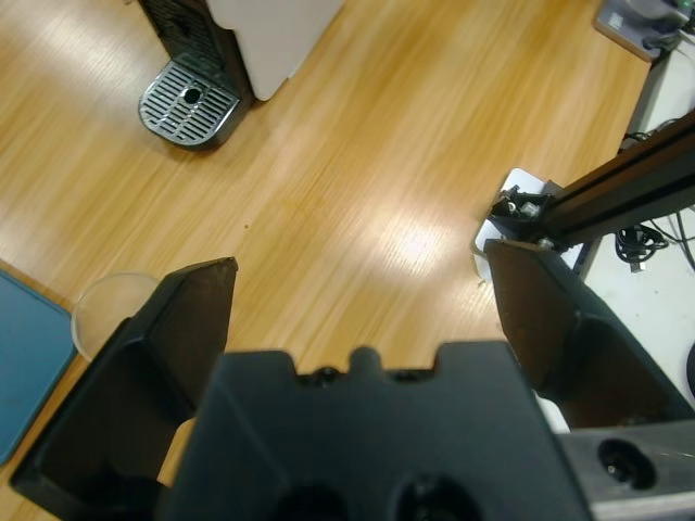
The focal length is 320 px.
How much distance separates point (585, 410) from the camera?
0.08 m

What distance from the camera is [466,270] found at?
355 millimetres

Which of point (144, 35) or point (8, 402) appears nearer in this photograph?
point (8, 402)

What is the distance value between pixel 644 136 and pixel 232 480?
0.57m

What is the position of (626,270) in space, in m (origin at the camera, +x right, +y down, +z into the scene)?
(0.318, -0.013, 0.375)

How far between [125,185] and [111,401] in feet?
1.14

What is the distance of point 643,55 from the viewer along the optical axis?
16.42 inches

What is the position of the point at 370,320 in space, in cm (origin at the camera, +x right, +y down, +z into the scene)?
(1.7, 4.1, 33.7)

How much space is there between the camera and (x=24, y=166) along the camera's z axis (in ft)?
1.06

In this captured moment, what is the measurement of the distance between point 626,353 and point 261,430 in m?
0.07

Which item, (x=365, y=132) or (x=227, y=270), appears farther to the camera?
(x=365, y=132)

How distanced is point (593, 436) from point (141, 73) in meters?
0.48

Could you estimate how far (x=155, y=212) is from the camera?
331 millimetres

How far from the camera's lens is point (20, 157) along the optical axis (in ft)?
1.06

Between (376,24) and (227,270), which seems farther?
(376,24)

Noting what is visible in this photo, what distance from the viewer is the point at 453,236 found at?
35.9cm

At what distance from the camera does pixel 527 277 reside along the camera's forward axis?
95mm

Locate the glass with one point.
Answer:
(109, 309)
